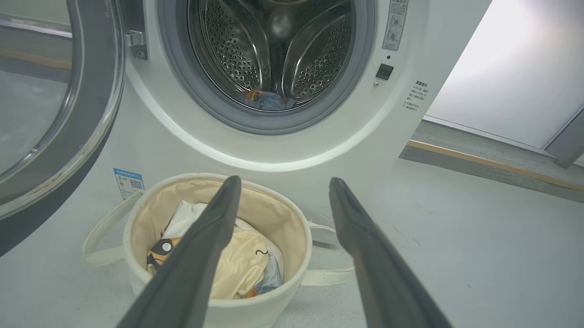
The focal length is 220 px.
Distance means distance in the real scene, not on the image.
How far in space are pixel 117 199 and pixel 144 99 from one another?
0.359 m

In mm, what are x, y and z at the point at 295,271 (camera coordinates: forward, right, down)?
(375, 9, 190)

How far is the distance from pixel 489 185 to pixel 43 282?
1.766 metres

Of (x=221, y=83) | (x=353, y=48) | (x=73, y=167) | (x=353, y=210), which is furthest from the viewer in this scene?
(x=221, y=83)

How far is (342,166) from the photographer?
1.478ft

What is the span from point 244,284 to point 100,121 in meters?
0.304

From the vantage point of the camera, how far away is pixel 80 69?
0.819ft

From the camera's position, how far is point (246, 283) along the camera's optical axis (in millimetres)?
362

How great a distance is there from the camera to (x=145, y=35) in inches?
13.51

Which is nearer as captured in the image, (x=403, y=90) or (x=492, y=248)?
(x=403, y=90)

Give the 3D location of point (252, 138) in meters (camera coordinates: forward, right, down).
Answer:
(0.451, -0.075, -0.039)

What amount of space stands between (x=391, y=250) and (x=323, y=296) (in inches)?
21.14

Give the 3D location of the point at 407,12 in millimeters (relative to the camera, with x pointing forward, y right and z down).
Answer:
(312, 168, -210)

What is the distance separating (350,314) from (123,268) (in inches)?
19.90

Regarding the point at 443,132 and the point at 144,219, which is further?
the point at 443,132

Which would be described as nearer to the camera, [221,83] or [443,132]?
[221,83]

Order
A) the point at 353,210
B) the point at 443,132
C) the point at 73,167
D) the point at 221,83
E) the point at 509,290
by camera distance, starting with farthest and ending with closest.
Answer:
the point at 443,132, the point at 509,290, the point at 221,83, the point at 73,167, the point at 353,210

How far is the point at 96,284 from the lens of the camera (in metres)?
0.426

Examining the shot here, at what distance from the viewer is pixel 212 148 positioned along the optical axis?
46.4 cm

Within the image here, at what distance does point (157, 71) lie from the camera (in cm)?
37.8

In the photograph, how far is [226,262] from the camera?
1.288ft

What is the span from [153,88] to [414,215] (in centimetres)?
91.3

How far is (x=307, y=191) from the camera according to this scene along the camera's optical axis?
0.496 metres
